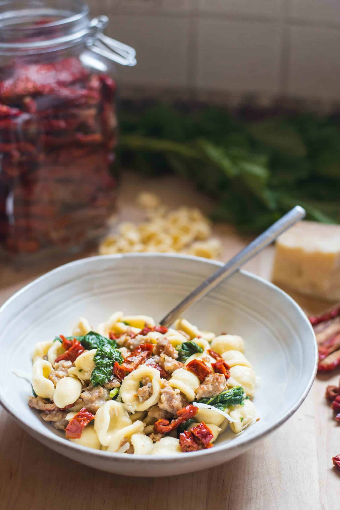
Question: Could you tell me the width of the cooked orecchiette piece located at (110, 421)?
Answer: 2.8 centimetres

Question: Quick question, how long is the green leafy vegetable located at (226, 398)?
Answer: 3.4 centimetres

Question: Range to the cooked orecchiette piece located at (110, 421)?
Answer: 52.5 centimetres

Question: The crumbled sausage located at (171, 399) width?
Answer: 1.6 centimetres

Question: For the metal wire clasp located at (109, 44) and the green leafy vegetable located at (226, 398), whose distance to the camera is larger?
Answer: the metal wire clasp

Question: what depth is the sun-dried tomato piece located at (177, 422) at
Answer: 51.8 centimetres

